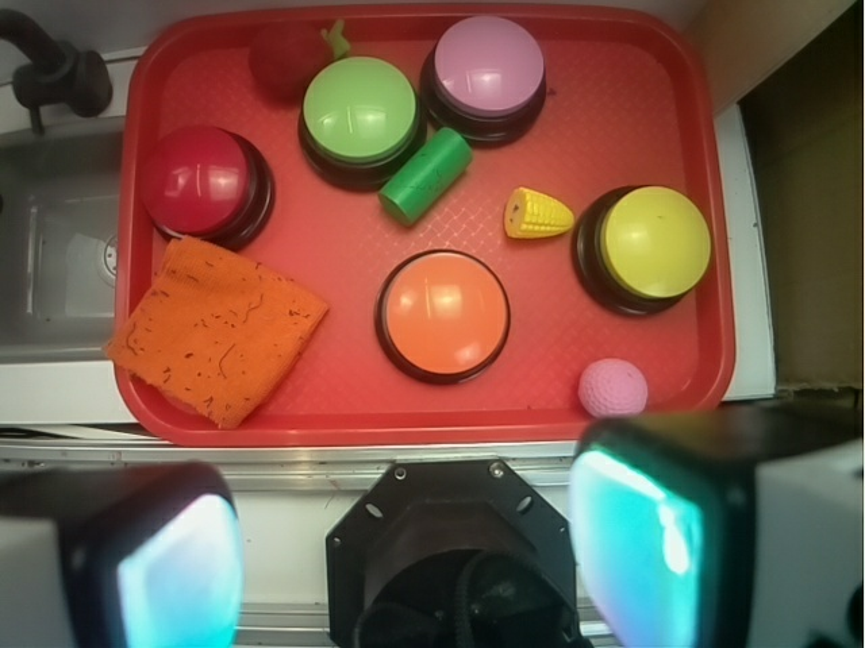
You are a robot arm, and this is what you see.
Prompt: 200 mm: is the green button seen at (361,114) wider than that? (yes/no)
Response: no

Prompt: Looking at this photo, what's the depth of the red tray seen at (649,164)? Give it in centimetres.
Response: 31.2

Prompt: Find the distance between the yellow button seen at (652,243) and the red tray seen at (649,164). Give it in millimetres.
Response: 82

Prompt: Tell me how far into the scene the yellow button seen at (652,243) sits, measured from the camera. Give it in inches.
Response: 10.6

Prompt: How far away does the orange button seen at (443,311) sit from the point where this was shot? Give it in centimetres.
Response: 26.8

